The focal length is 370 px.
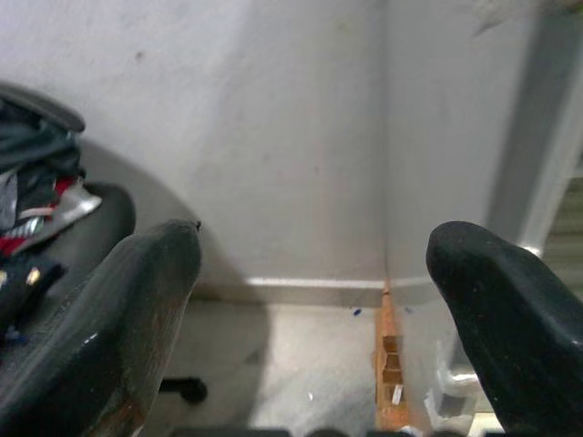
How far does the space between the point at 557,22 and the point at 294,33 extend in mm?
509

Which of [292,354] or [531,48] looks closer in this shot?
[531,48]

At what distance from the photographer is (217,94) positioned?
2.156ft

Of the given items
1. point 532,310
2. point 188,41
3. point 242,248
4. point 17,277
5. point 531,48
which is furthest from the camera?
point 242,248

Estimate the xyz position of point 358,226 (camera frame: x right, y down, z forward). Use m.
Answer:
(0.142, 0.016, 0.805)

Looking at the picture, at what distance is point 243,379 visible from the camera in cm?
87.1

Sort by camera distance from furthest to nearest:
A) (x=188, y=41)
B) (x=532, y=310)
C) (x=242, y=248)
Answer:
(x=242, y=248) > (x=188, y=41) > (x=532, y=310)

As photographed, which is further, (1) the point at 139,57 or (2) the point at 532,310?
(1) the point at 139,57

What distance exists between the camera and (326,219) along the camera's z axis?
2.645 ft

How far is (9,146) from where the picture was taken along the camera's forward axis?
560mm

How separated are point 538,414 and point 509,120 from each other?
0.395 feet

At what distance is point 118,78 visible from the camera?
664 millimetres

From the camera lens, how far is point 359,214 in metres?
0.79

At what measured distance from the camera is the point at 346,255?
859mm

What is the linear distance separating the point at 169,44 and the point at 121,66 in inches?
4.20

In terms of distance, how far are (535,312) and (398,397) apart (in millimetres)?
790

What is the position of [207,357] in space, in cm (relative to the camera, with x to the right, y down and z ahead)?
(-21.6, 34.7, 92.7)

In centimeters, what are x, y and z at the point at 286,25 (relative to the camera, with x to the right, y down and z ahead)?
(-1.0, -29.8, 56.7)

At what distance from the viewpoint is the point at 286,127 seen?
677 mm

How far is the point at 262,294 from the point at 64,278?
0.53m

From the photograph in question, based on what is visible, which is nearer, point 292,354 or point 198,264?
point 198,264

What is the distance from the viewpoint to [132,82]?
0.67m

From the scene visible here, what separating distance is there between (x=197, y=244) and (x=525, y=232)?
0.514 ft
